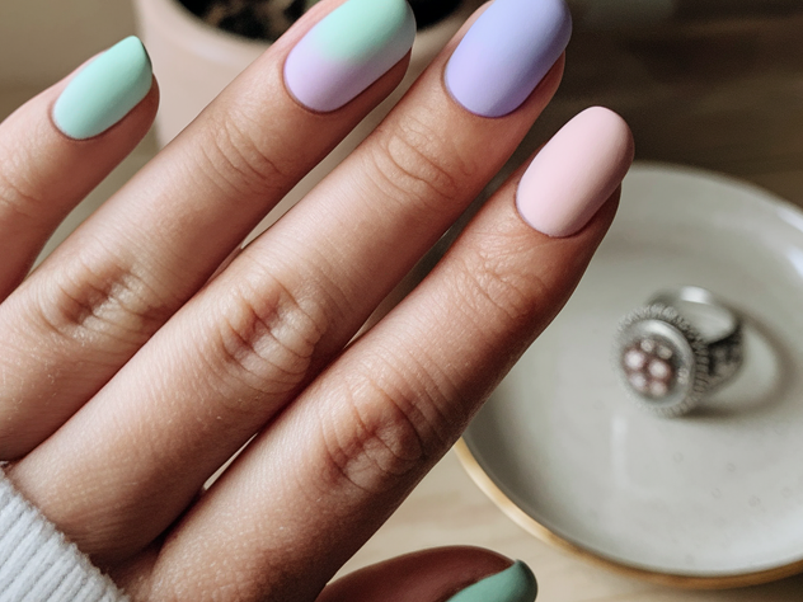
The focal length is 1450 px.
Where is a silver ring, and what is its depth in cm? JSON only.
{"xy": [679, 349], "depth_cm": 23.4}
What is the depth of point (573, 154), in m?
0.161
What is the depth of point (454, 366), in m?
0.165
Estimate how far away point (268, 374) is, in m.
0.169
